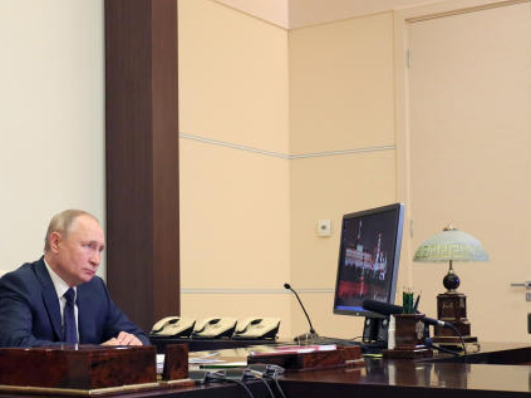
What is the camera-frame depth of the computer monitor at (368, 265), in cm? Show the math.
Edges: (372, 208), (362, 316)
Actual span parallel to the image plane ≈ 36.5 cm
Apparent span = sqrt((372 - 362)^2 + (316 - 208)^2) = 108 px
Focal length ≈ 980 px
Depth = focal length * actual span / apparent span = 980 * 36.5 / 108 = 331.2 cm
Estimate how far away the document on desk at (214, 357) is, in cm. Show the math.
Edges: (188, 361), (246, 356)
Actual span parallel to the image plane ≈ 15.1 cm
Apparent span = sqrt((246 - 188)^2 + (361 - 356)^2) = 58 px
Depth = focal length * actual span / apparent span = 980 * 15.1 / 58 = 255.1 cm
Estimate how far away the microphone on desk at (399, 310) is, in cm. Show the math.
Edges: (362, 304), (447, 322)
Actual span parallel to the image plane ≈ 25.9 cm
Apparent span = sqrt((447 - 362)^2 + (322 - 304)^2) = 87 px
Depth = focal length * actual span / apparent span = 980 * 25.9 / 87 = 291.7 cm
